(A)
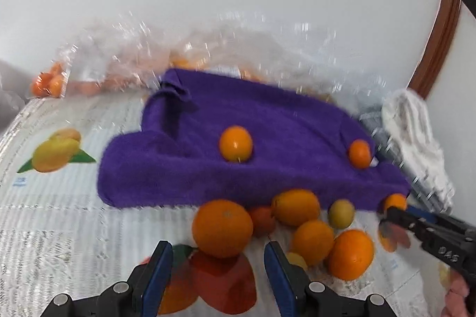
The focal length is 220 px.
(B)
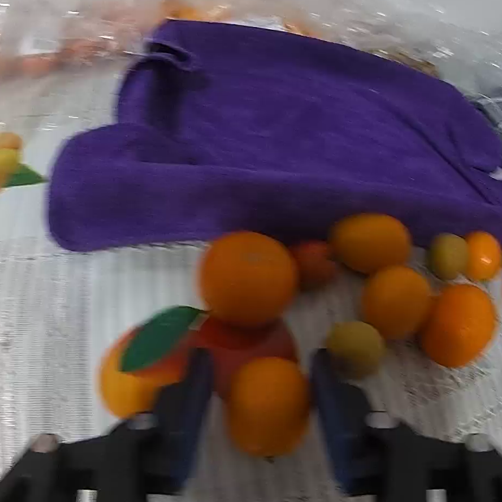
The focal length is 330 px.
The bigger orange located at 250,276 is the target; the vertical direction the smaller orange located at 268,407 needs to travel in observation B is up.
